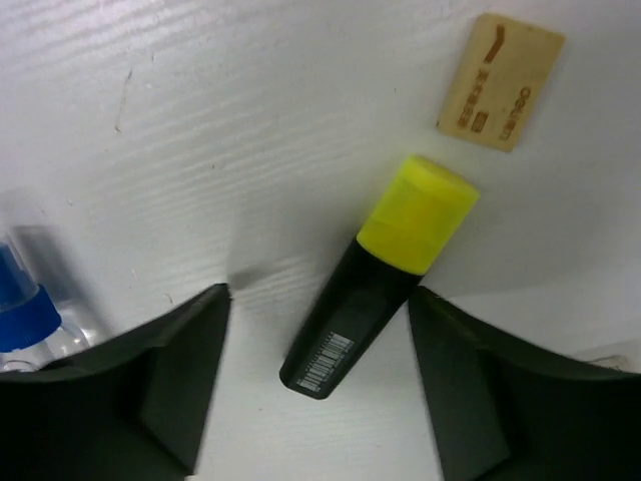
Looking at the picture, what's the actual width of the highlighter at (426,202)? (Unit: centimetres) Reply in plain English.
Close to 2.5cm.
